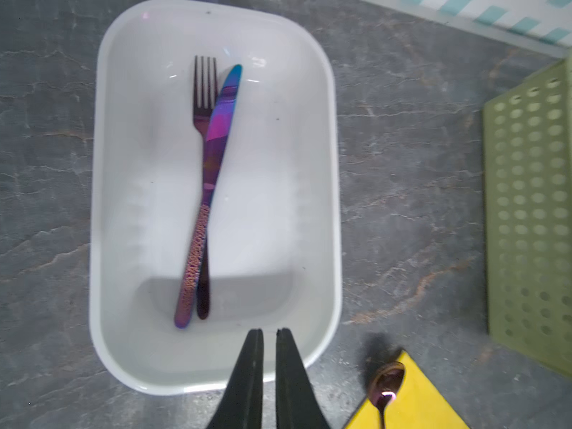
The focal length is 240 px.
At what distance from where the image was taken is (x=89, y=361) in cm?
18.9

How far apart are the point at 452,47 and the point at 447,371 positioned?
14.27 inches

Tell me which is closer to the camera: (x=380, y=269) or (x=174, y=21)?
(x=174, y=21)

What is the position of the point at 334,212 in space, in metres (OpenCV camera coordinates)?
(0.036, -0.002, 0.182)

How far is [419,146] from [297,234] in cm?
18.1

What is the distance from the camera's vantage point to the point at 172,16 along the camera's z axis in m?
0.17

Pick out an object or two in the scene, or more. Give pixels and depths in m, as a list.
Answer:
- dark-purple fork [205,79]: 0.212 m

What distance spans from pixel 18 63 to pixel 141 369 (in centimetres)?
25.1

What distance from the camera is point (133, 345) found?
147 mm

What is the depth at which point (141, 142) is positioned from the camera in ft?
0.66

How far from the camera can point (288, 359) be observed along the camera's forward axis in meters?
0.08

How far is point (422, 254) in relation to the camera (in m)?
0.28

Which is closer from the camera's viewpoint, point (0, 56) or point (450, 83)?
point (0, 56)

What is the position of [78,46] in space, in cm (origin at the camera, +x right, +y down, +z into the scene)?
(-18.4, -13.9, 19.4)

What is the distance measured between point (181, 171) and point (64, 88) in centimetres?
11.7

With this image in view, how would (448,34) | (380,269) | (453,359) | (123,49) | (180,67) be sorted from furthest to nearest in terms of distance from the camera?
(448,34), (453,359), (380,269), (180,67), (123,49)

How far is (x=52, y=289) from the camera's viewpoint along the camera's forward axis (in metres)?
0.18

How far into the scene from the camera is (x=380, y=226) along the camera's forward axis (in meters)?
0.27
